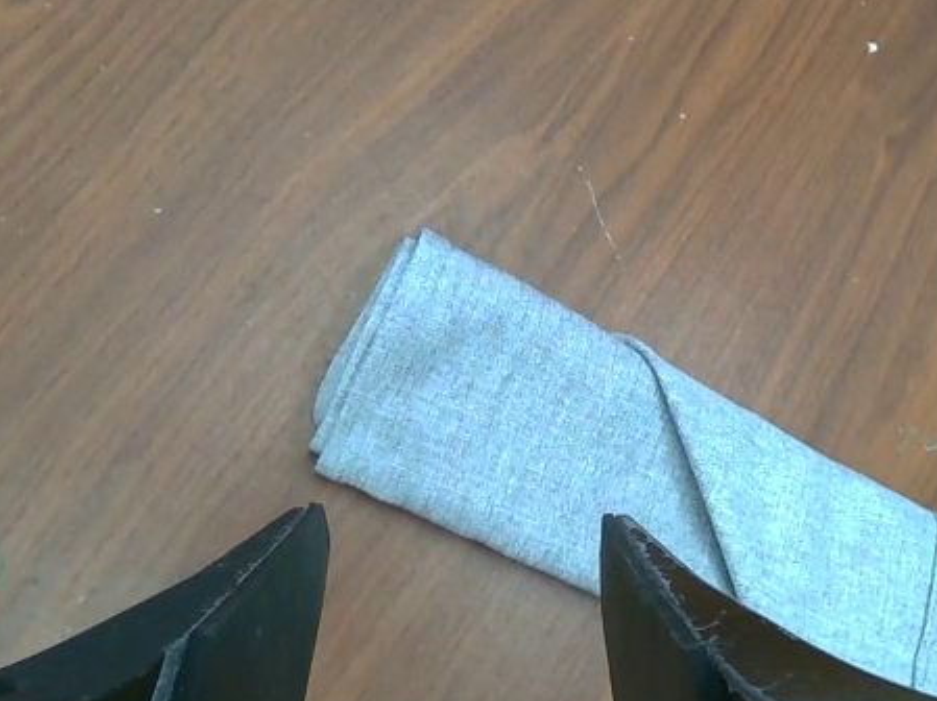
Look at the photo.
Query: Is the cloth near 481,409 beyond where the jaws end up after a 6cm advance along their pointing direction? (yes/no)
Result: yes
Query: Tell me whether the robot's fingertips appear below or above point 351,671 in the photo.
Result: above
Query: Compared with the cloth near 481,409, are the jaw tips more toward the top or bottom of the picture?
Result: bottom
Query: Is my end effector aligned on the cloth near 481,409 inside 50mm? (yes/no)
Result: no
